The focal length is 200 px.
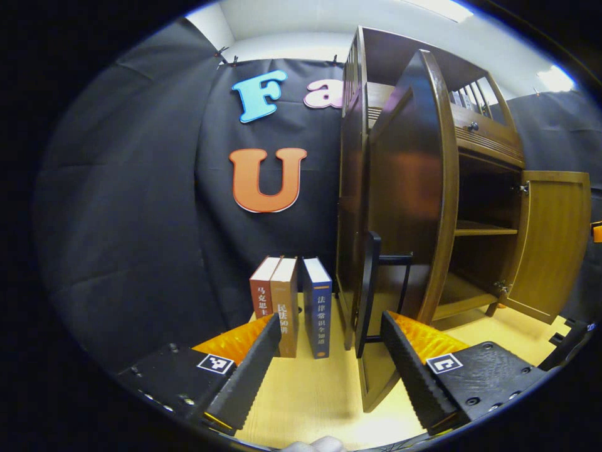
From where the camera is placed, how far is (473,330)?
0.365 m

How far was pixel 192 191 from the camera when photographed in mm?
696

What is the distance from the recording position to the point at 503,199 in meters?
0.396

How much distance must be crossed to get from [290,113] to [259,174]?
327 millimetres

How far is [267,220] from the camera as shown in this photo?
79.8cm

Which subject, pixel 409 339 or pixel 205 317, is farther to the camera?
pixel 205 317

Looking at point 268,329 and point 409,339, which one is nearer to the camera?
point 409,339

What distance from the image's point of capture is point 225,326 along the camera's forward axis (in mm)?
826

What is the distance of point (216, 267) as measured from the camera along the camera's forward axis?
817 millimetres

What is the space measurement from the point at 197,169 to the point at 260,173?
0.274m

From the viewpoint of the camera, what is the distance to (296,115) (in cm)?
73.6

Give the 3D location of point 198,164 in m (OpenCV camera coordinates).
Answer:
(-0.431, -0.278, 0.717)

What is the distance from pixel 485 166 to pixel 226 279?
1.065m

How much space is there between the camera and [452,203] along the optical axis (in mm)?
103

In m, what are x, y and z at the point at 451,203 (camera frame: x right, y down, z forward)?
(0.097, -0.018, 0.103)

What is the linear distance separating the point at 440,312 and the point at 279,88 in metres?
1.165

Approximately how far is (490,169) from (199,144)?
105.3 centimetres

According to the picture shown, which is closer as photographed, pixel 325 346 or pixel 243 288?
pixel 325 346

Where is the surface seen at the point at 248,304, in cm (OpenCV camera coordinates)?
(-26.3, 41.2, 86.5)

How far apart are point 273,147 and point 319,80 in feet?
1.461

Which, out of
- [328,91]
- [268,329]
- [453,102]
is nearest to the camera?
[268,329]

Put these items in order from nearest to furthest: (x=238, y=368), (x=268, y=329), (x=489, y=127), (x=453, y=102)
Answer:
(x=238, y=368) → (x=268, y=329) → (x=489, y=127) → (x=453, y=102)

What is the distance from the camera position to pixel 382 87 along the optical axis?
0.300 m
